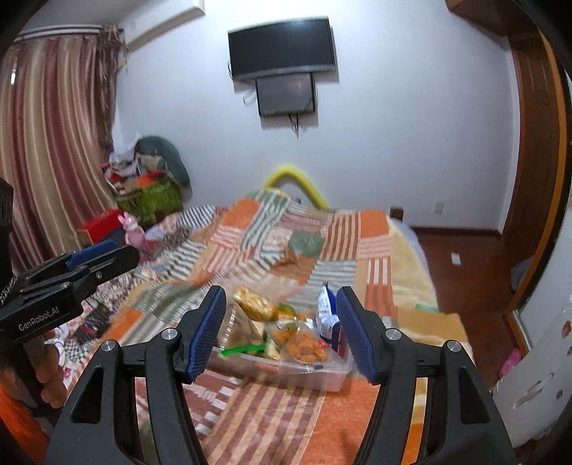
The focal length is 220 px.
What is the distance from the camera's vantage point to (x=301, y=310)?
0.32m

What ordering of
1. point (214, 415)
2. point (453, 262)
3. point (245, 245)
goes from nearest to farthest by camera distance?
point (214, 415)
point (245, 245)
point (453, 262)

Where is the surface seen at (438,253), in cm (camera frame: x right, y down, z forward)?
(98.4, 10.0, 112.3)

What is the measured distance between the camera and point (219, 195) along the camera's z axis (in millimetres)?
1480

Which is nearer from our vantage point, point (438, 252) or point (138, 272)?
point (138, 272)

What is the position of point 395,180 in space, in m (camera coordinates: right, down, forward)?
(0.712, -0.351, 1.199)

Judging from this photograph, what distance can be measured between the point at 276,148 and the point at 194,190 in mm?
668

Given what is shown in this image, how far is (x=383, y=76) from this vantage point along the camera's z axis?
0.89 meters

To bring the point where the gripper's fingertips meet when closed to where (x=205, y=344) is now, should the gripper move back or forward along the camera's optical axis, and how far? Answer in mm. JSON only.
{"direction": "back", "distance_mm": 51}

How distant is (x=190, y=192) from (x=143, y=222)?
1.379 ft

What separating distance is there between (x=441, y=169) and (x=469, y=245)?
1.887 ft

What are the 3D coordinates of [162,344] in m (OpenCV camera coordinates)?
(-0.043, 0.039, 0.067)

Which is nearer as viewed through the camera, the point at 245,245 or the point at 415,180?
the point at 245,245

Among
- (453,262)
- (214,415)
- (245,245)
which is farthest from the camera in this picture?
(453,262)

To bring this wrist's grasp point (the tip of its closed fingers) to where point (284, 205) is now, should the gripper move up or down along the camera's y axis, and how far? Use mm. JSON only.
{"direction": "up", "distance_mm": 149}

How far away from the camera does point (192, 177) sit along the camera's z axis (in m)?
1.44

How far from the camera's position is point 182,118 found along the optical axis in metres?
1.22

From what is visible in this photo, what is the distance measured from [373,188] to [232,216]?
0.94 metres

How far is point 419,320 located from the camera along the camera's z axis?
0.27 meters

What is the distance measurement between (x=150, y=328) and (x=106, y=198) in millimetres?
1331

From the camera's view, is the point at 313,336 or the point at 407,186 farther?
the point at 407,186

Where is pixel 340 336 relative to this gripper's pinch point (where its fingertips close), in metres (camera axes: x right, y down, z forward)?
(0.067, 0.075, 0.097)

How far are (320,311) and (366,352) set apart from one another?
0.19 m

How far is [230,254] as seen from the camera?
1.938 ft

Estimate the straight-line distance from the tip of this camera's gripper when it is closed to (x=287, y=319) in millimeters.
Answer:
149

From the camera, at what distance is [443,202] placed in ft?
3.91

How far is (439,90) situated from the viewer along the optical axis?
0.83 m
